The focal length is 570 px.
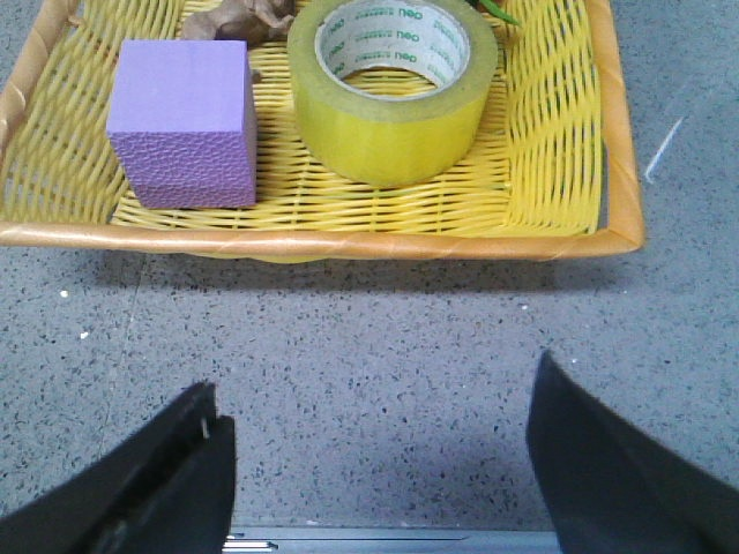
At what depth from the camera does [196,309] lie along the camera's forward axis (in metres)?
0.290

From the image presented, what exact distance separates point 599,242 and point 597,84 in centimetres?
9.1

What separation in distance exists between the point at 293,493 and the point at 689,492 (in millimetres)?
204

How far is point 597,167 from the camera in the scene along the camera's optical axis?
26.5 centimetres

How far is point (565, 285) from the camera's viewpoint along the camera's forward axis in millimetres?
298

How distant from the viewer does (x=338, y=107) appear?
0.279 m

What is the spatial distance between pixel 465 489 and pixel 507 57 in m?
0.263

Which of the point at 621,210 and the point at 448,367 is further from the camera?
the point at 448,367

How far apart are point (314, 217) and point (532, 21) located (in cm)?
18.3

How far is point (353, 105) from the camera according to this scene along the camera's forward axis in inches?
11.03

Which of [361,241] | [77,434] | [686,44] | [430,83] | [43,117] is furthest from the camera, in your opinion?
[686,44]

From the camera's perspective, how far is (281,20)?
357 mm

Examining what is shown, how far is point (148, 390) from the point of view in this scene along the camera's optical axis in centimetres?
27.0

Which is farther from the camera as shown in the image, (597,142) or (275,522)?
(597,142)

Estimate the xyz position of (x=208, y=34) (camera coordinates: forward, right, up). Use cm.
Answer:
(34.1, -9.4, 13.6)

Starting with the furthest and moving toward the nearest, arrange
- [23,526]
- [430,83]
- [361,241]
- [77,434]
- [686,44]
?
[686,44]
[430,83]
[77,434]
[361,241]
[23,526]

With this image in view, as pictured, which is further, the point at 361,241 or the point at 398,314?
the point at 398,314

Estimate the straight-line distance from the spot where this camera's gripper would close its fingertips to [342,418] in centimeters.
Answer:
15.3

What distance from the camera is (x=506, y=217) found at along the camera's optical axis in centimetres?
30.5

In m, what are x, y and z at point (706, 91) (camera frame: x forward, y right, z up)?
(0.367, 0.217, 0.110)

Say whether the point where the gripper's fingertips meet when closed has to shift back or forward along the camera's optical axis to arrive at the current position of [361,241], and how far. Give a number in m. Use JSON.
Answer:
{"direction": "forward", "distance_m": 0.117}

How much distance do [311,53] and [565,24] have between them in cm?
14.3

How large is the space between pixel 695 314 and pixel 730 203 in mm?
78

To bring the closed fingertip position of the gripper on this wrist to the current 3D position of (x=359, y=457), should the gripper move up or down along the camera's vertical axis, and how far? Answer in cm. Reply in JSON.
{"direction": "down", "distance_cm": 5.5}

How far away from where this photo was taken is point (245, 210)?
31.1cm

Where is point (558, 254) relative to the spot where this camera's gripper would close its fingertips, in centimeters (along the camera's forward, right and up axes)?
(12.1, 7.7, 3.6)

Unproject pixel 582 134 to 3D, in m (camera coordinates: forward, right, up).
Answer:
(0.283, 0.107, 0.064)
